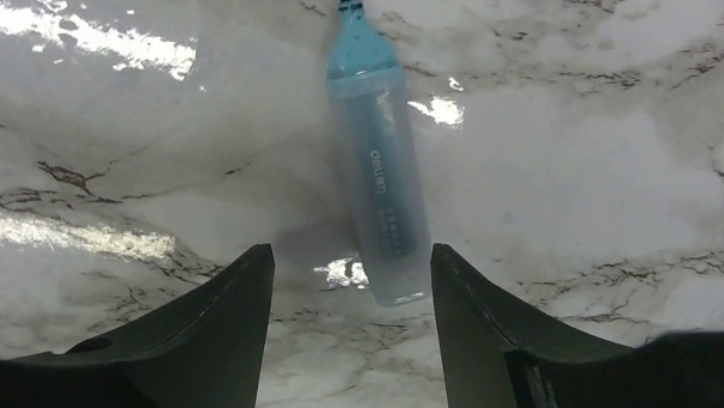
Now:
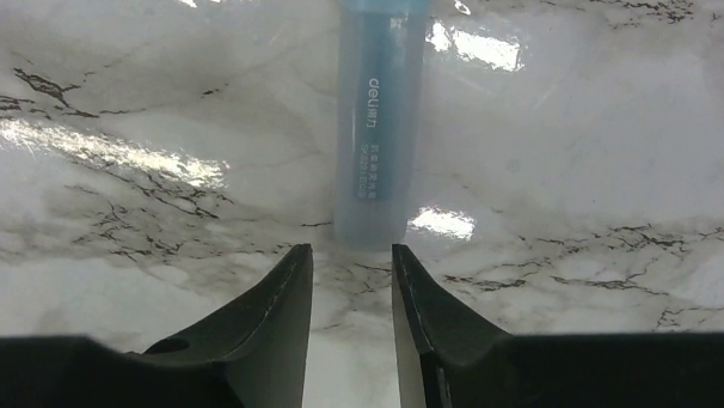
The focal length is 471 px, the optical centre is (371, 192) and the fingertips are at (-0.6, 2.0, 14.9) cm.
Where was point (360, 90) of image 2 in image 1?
[364, 162]
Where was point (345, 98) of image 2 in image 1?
[353, 170]
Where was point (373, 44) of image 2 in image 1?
[365, 122]
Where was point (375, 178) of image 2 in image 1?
[397, 237]
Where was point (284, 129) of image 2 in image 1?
[302, 201]
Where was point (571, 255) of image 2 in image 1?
[563, 294]
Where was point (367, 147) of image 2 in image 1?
[383, 211]
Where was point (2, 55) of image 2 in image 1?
[27, 150]
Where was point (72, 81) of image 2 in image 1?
[96, 170]
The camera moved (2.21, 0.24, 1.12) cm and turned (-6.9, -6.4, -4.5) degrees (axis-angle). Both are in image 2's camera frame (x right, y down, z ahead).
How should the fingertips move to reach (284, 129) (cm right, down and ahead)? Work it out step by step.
Match in image 1: (302, 201)
Lens distortion: small
Without the rotation = (302, 201) rotated by (6.9, 6.4, 4.5) degrees = (357, 141)
Shift in x = 357 - 284 = 73 px
Pixels from centre = 357 - 371 = -14 px
Depth = (focal length * move right - pixels from centre * move ahead) / shift = (471 * 2.21 - (-14) * 1.12) / 73 = (1040.91 - (-15.68)) / 73 = 1056.59 / 73 = 14.5 cm
Right of the camera = (x - centre x) * depth / focal length = (284 - 371) * 14.5 / 471 = -2.7 cm
Down from the camera = (y - centre y) * depth / focal length = (129 - 192) * 14.5 / 471 = -1.9 cm
Offset = (right, down, depth) - fingertips = (-2.7, -1.9, 14.5) - (-0.6, 2.0, 14.9) = (-2.1, -3.9, -0.4) cm
Between the fingers? no
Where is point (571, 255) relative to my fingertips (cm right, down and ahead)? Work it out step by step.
Match in image 1: (563, 294)
Lens distortion: small
Without the rotation = (563, 294) rotated by (6.9, 6.4, 4.5) degrees = (616, 257)
Shift in x = 616 - 571 = 45 px
Pixels from centre = 616 - 371 = 245 px
Depth = (focal length * move right - pixels from centre * move ahead) / shift = (471 * 2.21 - 245 * 1.12) / 45 = (1040.91 - 274.4) / 45 = 766.51 / 45 = 17.0 cm
Right of the camera = (x - centre x) * depth / focal length = (571 - 371) * 17.0 / 471 = 7.2 cm
Down from the camera = (y - centre y) * depth / focal length = (255 - 192) * 17.0 / 471 = 2.3 cm
Offset = (right, down, depth) - fingertips = (7.2, 2.3, 17.0) - (-0.6, 2.0, 14.9) = (7.8, 0.3, 2.1) cm
Between the fingers? no
